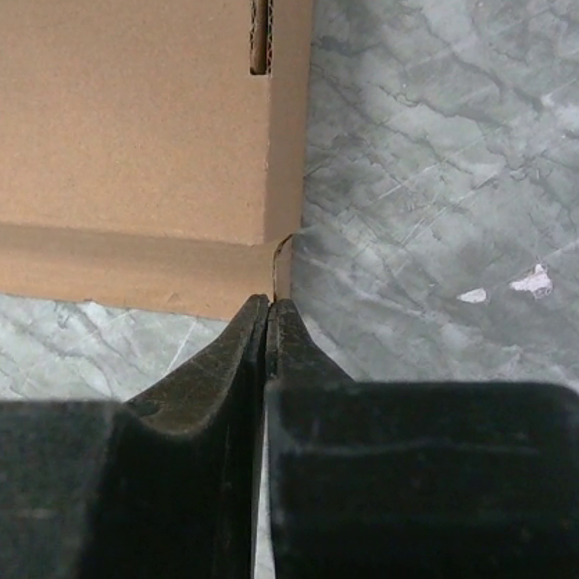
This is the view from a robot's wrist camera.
the cardboard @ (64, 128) distance along gripper axis (mm): 31
left or right from the fingertips to the cardboard: left
